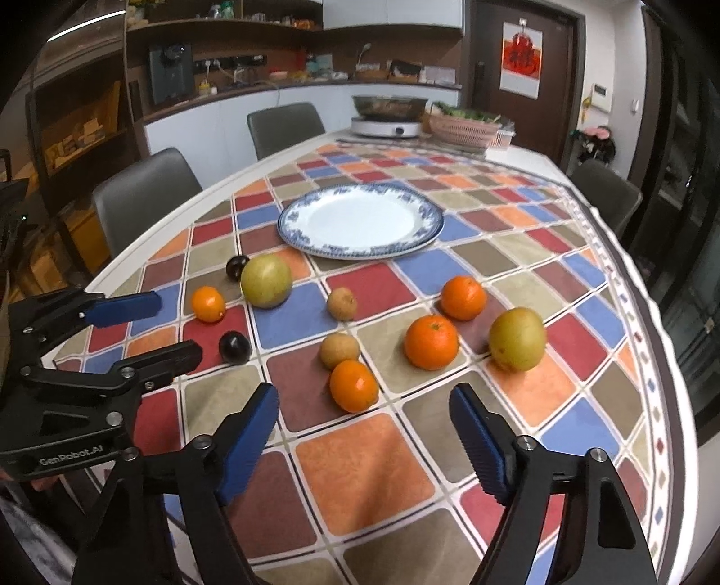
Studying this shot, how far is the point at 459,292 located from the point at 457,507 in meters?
0.163

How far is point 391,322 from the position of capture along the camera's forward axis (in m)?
0.237

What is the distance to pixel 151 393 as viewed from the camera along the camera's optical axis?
0.180 meters

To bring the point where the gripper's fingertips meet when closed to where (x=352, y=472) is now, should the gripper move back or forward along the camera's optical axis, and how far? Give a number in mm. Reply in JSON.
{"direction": "forward", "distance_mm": 22}

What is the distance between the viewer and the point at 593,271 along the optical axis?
11.85 inches

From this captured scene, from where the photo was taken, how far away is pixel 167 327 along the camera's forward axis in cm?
23.3

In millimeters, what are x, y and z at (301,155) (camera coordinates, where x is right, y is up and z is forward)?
(-166, 408, 640)

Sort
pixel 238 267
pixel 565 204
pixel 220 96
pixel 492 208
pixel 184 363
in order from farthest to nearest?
1. pixel 220 96
2. pixel 565 204
3. pixel 492 208
4. pixel 238 267
5. pixel 184 363

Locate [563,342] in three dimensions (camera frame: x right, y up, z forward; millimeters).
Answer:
(192, -31, 217)

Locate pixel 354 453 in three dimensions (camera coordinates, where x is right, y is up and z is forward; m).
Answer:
(-0.006, -0.091, 0.160)

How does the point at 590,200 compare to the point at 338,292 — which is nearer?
the point at 338,292

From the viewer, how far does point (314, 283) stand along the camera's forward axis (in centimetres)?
27.4

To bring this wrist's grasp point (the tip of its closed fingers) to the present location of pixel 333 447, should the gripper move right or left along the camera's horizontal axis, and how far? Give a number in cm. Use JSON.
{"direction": "left", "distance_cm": 2.1}

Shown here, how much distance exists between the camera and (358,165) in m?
0.552

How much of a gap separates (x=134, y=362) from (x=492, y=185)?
626 millimetres

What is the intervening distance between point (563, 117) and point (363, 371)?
8.634 feet

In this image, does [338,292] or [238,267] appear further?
[238,267]

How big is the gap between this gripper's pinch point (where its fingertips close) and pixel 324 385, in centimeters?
7.5

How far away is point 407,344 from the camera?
199 millimetres

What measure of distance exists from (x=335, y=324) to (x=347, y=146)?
26.65 inches

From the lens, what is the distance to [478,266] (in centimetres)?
29.4

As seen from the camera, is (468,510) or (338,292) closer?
(468,510)

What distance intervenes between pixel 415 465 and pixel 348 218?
0.314m

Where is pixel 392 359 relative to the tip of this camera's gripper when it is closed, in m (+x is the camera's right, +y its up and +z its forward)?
(0.020, -0.001, 0.082)

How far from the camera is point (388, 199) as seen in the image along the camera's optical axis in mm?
405

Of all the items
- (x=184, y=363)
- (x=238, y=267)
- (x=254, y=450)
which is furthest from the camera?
(x=238, y=267)

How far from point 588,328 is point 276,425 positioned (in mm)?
314
